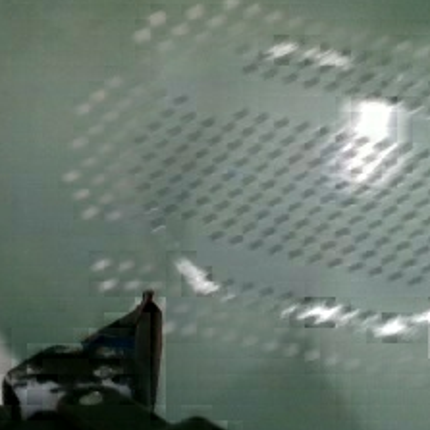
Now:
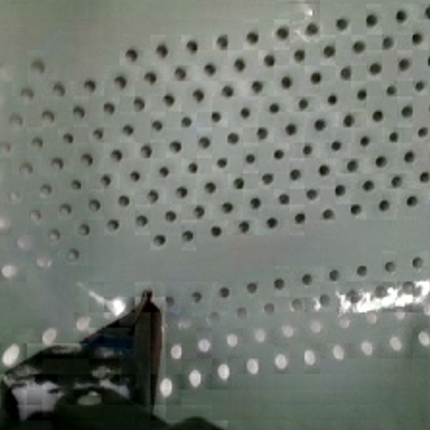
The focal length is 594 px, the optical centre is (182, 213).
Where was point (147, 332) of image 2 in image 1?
on the gripper
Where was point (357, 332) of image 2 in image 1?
out of view
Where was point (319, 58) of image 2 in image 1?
out of view
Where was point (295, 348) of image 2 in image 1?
out of view
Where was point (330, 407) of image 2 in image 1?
out of view
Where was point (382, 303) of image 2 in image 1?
out of view
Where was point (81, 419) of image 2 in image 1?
on the gripper
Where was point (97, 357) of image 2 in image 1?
on the gripper
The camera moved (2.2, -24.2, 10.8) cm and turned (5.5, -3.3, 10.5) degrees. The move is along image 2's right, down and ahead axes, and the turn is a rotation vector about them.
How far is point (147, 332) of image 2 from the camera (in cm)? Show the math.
Match in image 1: it moves with the camera, so can't triangulate
Estimated depth ~ 13.6 cm
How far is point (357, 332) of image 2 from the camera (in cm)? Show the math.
Match in image 1: out of view, so can't triangulate
Estimated depth ~ 17.7 cm
